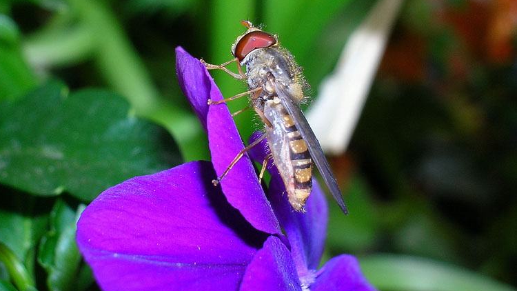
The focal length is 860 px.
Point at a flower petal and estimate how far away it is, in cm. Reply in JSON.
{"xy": [225, 145], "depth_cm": 4.0}
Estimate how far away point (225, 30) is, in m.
0.076
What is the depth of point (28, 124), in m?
0.055
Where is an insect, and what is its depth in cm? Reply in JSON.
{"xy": [278, 113], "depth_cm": 5.1}
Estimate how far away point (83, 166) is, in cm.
5.1
